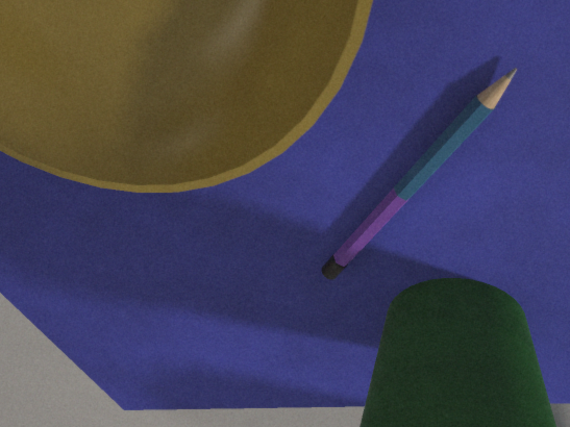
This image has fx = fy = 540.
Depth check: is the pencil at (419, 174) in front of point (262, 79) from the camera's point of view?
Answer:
no
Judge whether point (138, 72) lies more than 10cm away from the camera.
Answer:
yes
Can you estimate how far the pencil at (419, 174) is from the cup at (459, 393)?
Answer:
7.1cm
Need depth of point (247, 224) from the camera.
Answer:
21.8cm
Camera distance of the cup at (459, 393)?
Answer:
17.0cm
